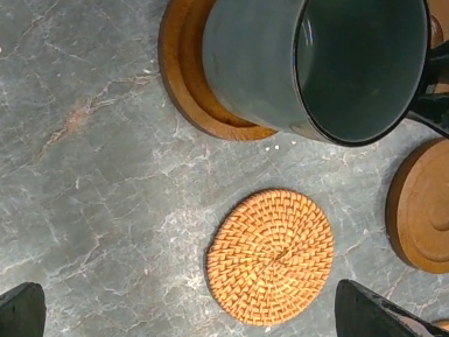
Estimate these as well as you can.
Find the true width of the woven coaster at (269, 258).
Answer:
99 mm
